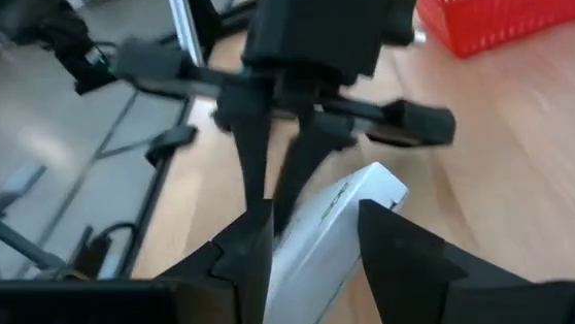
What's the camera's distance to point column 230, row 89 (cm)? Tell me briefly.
16.9 cm.
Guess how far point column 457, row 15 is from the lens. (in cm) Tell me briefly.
Roughly 24.6 cm.
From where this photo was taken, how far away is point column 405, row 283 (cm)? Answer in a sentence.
It's 7.4 cm away.
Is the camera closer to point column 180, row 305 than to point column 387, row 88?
Yes.
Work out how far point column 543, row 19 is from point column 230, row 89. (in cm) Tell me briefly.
Around 24.3 cm, point to point.
